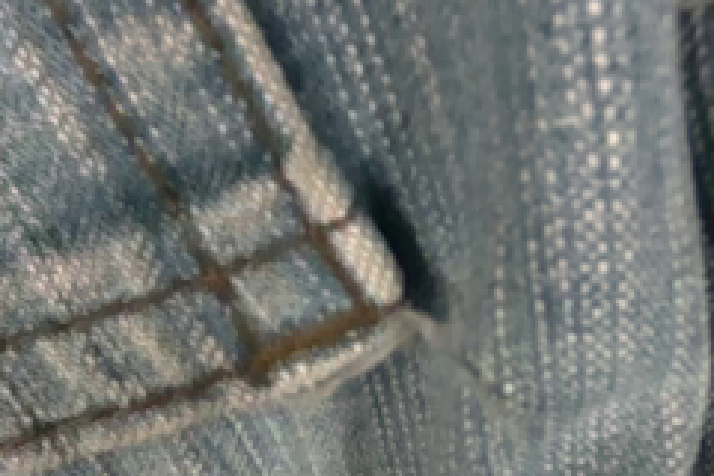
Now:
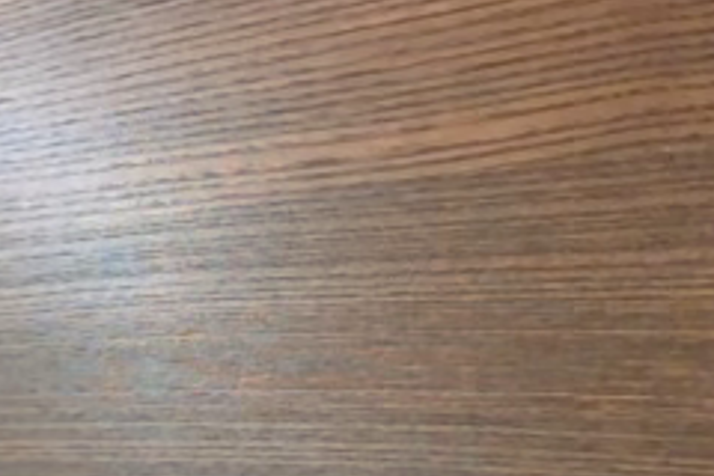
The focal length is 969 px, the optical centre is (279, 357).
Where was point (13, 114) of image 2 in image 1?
out of view
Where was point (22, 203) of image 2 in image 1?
out of view
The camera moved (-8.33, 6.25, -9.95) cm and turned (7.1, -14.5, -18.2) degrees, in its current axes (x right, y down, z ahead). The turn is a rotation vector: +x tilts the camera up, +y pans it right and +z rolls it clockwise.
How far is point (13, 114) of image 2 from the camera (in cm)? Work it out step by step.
In image 1: out of view, so can't triangulate
Depth by eye ≈ 26.6 cm
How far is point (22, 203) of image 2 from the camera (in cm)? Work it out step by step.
In image 1: out of view, so can't triangulate
Depth by eye ≈ 26.8 cm
